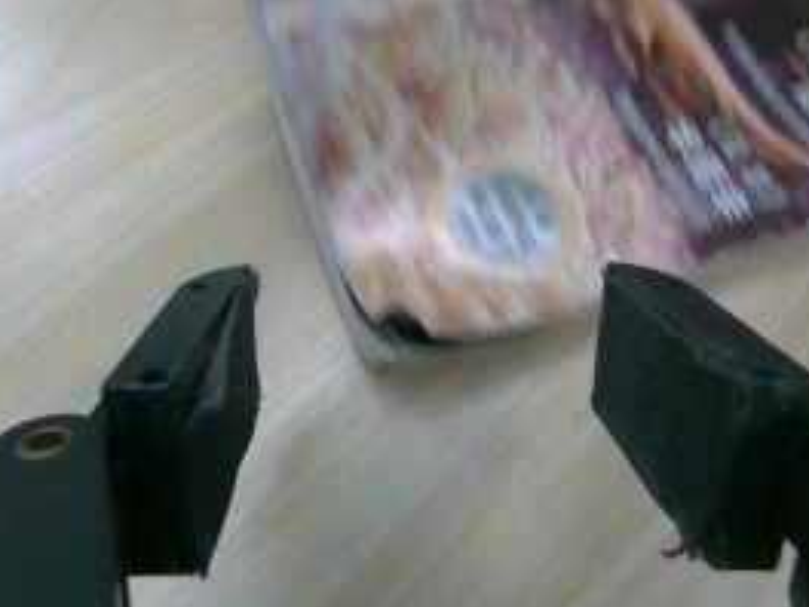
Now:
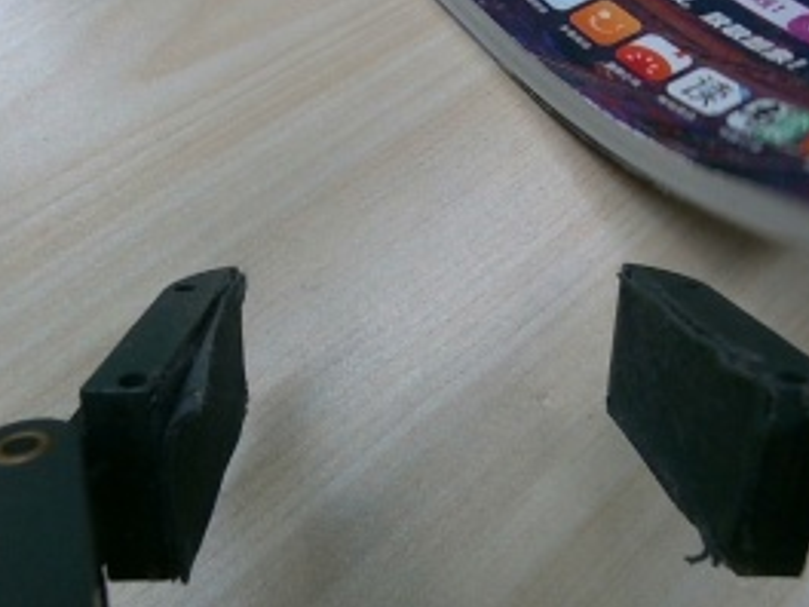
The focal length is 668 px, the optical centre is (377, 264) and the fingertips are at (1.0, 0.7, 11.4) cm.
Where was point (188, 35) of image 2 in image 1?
[37, 99]
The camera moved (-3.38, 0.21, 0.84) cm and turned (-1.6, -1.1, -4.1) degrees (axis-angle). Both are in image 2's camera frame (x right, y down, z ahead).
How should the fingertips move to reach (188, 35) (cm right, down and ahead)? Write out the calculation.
Match in image 1: (37, 99)
Lens distortion: small
Corrected for the turn = (37, 99) rotated by (1.6, 1.1, 4.1) degrees = (64, 57)
Disparity in x = 64 - 188 = -124 px
Pixels from centre = 64 - 377 = -313 px
Depth = (focal length · move right - pixels from centre · move ahead) / disparity = (668 · (-3.38) - (-313) · 0.84) / (-124) = (-2257.84 - (-262.92)) / (-124) = -1994.92 / (-124) = 16.1 cm
Right of the camera = (x - centre x) · depth / focal length = (188 - 377) · 16.1 / 668 = -4.6 cm
Down from the camera = (y - centre y) · depth / focal length = (35 - 264) · 16.1 / 668 = -5.5 cm
Offset = (right, down, depth) - fingertips = (-4.6, -5.5, 16.1) - (1.0, 0.7, 11.4) = (-5.6, -6.2, 4.7) cm
Would closing now pinch that exact spot? no
